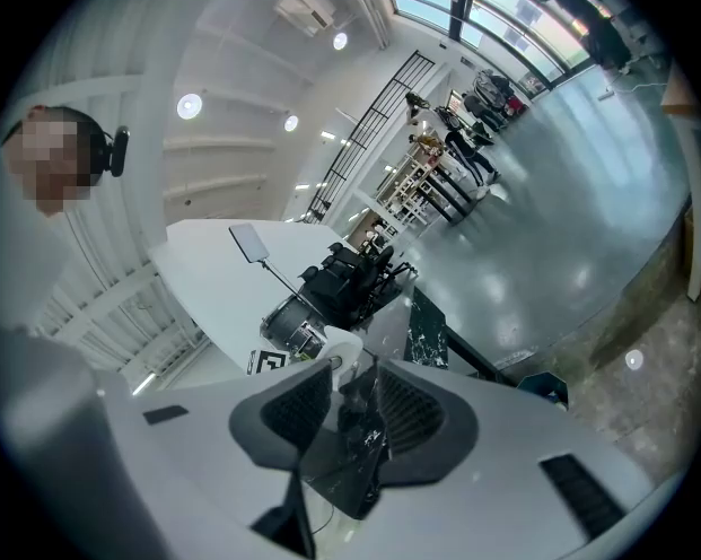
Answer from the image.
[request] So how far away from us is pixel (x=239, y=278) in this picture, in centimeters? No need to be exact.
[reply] Roughly 224 cm from the viewpoint.
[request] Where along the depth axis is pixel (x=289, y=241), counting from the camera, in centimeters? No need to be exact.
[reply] 368 cm or so.
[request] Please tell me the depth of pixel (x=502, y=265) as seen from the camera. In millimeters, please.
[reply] Roughly 987 mm from the viewpoint.
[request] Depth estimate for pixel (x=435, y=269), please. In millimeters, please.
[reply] 1927 mm.
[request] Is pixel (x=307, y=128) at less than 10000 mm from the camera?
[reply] yes
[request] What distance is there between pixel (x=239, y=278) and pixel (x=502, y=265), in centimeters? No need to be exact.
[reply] I'd say 299 cm.
